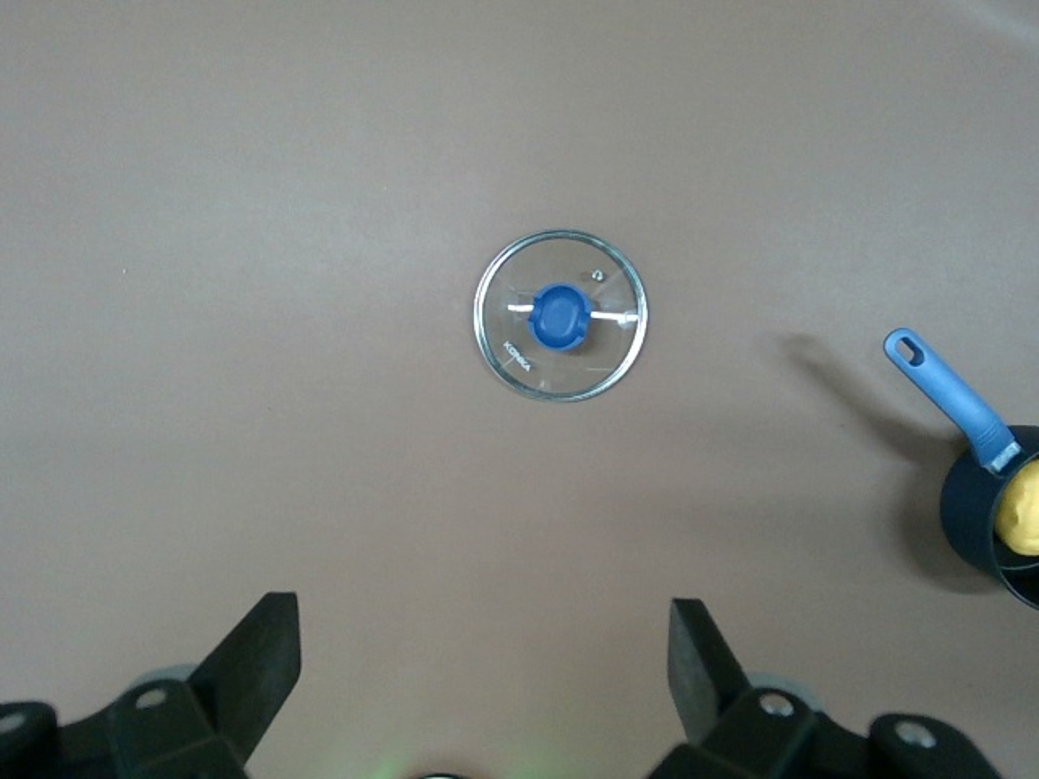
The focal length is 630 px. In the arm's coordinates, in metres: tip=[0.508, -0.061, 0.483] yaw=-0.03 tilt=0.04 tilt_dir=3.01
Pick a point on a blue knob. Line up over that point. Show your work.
Blue knob: pixel (560, 315)
Where the gripper would land: (534, 416)
Gap right in the picture ≈ 0.028 m
Gap up in the picture ≈ 0.101 m
Picture right, in the arm's axes = (cos(yaw), sin(yaw)) = (cos(-0.03), sin(-0.03)) = (1.000, -0.030)
Picture up, in the arm's axes = (-sin(yaw), cos(yaw)) = (0.030, 1.000)
Move = gap right × picture right + gap up × picture up = 0.028 × (1.000, -0.030) + 0.101 × (0.030, 1.000) = (0.031, 0.100) m
Goal = tip + move = (0.508, -0.061) + (0.031, 0.100) = (0.539, 0.039) m
Length of the move = √(0.031² + 0.100²) = 0.105 m
Lined up already (within 0.02 m)? 0.105 ≥ 0.02, so no
